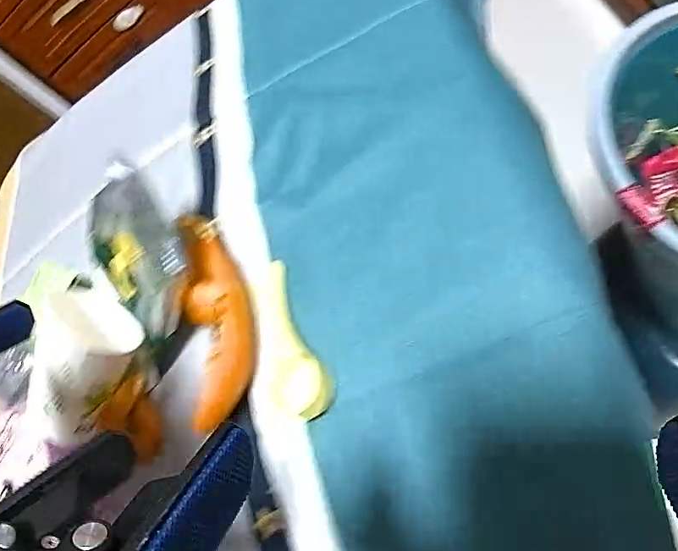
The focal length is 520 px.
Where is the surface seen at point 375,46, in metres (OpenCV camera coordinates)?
(0.019, -0.153, 0.327)

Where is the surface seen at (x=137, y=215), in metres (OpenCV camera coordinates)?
(-0.119, -0.034, 0.288)

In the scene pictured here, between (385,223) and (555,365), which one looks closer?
(555,365)

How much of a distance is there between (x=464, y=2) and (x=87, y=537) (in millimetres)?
381

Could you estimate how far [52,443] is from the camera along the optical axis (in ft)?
0.97

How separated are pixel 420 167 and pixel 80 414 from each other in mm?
249

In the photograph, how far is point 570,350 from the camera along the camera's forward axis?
0.21 m

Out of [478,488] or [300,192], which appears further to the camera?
[300,192]

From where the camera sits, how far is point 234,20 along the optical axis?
1.417ft

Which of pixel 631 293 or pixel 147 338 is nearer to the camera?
pixel 147 338

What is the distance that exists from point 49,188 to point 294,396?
0.41 meters

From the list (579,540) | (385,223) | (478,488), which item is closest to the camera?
(579,540)

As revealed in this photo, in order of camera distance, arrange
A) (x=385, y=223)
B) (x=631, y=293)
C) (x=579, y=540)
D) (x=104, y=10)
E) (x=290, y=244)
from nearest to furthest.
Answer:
(x=579, y=540), (x=385, y=223), (x=290, y=244), (x=631, y=293), (x=104, y=10)

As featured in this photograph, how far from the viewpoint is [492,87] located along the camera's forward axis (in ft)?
0.91

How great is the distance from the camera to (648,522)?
0.17 m

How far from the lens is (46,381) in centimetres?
28.1

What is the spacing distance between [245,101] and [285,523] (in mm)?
287

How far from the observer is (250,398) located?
27.9cm

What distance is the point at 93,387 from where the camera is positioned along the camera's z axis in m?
0.28

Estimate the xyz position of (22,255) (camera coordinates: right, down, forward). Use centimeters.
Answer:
(-34.5, -2.3, 48.6)

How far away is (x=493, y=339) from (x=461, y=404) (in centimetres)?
3.2

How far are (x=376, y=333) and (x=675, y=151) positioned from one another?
0.35 meters

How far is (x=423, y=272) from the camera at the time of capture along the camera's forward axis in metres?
0.25
